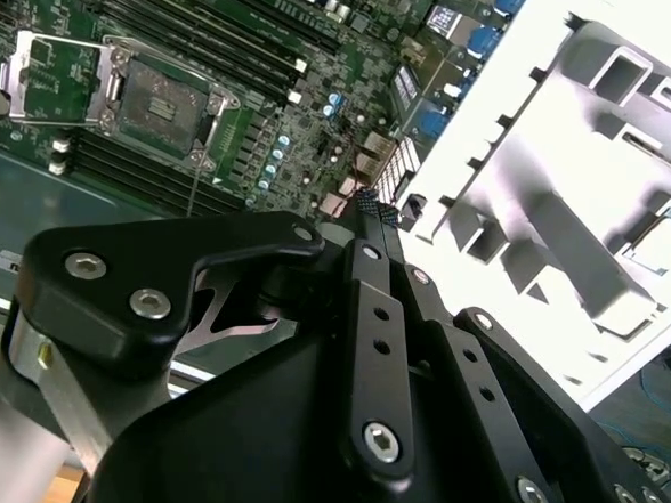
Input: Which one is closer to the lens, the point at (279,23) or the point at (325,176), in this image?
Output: The point at (279,23).
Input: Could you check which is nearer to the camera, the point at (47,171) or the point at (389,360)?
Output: The point at (389,360).
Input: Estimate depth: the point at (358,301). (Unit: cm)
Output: 9.2 centimetres.
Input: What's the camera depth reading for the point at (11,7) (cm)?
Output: 30.4 centimetres.
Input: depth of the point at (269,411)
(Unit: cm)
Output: 6.8 centimetres.
